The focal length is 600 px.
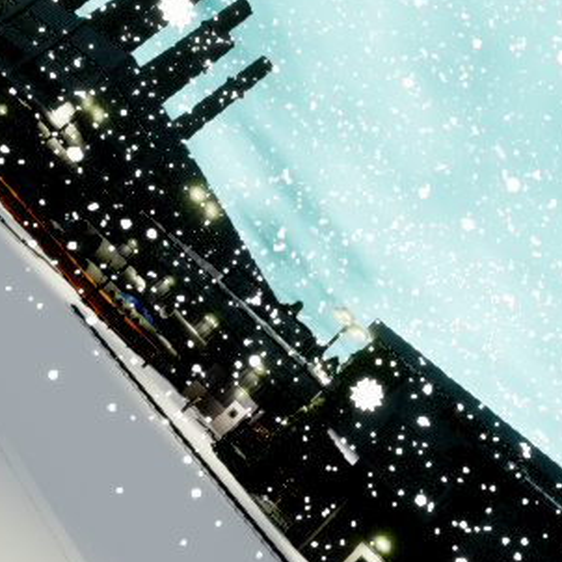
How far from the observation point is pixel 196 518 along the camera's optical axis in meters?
16.3

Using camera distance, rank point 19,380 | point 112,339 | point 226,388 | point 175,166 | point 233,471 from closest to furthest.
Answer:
point 19,380 < point 233,471 < point 112,339 < point 226,388 < point 175,166

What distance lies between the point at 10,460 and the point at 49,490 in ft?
4.52

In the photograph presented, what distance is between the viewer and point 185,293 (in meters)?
49.1

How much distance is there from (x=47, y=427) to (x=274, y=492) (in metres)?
23.2

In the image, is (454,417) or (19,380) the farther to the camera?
(454,417)

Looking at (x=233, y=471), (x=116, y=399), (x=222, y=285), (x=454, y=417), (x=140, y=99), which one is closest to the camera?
(x=116, y=399)

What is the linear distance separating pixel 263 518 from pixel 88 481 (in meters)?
15.6

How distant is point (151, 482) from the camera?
1547 centimetres

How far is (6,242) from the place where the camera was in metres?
32.1

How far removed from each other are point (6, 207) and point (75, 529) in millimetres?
41645

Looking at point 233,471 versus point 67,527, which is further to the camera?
point 233,471

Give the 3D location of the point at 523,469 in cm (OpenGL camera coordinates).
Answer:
(1040, -811, -2357)

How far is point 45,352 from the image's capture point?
18.1 meters

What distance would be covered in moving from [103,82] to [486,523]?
4381 centimetres

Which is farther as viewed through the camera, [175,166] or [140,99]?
[175,166]

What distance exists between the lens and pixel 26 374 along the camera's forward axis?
47.0 feet

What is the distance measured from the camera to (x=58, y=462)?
436 inches

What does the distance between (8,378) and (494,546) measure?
66.7ft

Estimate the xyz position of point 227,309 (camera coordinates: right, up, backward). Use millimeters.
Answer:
(-3823, -2485, -47005)

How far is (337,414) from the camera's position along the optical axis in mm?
29306

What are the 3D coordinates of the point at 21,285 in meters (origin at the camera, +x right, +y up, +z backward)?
(-9.78, -0.38, -24.70)

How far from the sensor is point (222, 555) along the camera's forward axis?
15.2m
